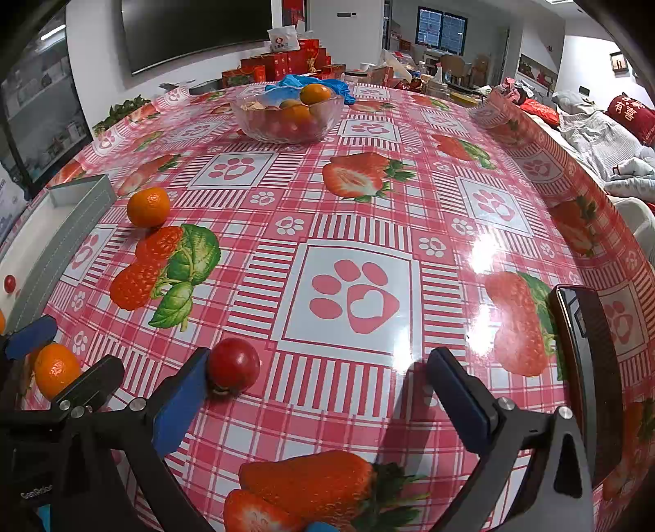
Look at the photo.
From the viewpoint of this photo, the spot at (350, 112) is 0.318 m away.
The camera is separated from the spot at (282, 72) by 1.646 m.
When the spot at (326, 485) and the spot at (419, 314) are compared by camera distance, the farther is the spot at (419, 314).
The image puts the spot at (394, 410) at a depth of 0.099 m.
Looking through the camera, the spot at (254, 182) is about 0.200 m away.
